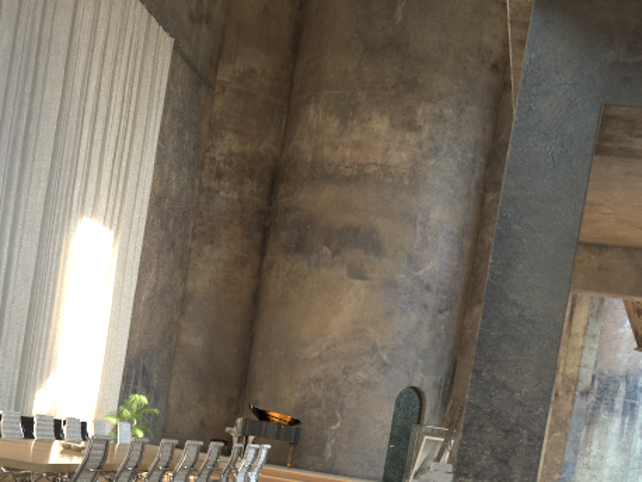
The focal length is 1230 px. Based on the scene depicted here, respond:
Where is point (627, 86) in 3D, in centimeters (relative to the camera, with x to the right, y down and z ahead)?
(160, -78, 703)

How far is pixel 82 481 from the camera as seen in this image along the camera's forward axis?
368 inches

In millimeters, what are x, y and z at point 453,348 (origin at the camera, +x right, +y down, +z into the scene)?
(3118, 2529, 29573)

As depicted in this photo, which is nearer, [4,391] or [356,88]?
[4,391]

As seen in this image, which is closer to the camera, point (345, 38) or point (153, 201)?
point (153, 201)

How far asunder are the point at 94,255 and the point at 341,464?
8.31m

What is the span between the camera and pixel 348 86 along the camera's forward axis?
29532mm

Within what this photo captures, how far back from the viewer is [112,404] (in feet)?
81.6

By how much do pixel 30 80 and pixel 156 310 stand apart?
8.93 meters

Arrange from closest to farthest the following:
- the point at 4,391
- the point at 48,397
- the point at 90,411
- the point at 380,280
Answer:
the point at 4,391 → the point at 48,397 → the point at 90,411 → the point at 380,280

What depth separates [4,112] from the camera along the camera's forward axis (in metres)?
18.9

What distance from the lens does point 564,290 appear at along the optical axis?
6.89m

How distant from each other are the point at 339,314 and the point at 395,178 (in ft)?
10.7

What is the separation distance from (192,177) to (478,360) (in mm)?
22711

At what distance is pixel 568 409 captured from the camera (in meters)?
20.2

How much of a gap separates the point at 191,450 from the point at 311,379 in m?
16.4

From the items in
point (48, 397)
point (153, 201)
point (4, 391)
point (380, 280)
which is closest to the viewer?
point (4, 391)

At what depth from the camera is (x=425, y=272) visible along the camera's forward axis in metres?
28.9

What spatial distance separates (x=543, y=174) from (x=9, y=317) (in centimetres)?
1407

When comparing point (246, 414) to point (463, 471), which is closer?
point (463, 471)

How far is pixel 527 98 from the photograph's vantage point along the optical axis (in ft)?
23.3

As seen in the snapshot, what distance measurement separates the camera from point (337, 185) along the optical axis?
95.6 feet

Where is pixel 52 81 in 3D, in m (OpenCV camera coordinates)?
(-4.33, -2.53, 20.47)
